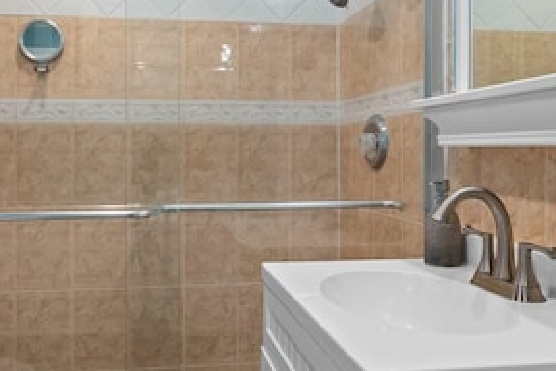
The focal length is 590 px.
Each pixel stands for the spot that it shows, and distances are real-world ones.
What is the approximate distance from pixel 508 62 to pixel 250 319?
972 mm

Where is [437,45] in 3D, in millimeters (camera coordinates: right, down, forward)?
(420, -378, 1599)

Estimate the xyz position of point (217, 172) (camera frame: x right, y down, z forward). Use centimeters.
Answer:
(-17, -4, 164)

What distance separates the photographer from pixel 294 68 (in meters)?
1.64

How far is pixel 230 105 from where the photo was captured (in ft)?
5.33

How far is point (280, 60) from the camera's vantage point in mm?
1638

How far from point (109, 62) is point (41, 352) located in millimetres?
832

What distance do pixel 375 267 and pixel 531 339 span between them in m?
0.49

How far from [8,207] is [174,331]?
56cm

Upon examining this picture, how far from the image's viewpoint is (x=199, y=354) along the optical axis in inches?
66.2

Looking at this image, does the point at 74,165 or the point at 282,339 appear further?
the point at 74,165

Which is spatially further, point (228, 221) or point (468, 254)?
point (228, 221)

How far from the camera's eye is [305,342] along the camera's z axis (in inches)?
37.7

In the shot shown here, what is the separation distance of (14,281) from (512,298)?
1263 mm

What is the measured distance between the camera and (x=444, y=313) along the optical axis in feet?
3.76

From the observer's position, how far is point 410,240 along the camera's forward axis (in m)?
1.66

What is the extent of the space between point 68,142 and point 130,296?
460 mm

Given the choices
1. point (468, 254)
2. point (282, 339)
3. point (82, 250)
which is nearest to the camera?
point (282, 339)

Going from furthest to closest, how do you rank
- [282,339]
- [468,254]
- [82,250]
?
[82,250], [468,254], [282,339]

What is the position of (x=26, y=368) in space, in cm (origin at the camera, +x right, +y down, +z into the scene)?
(-71, 51, 164)

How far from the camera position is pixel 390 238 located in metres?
1.70

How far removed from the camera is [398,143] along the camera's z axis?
5.47ft
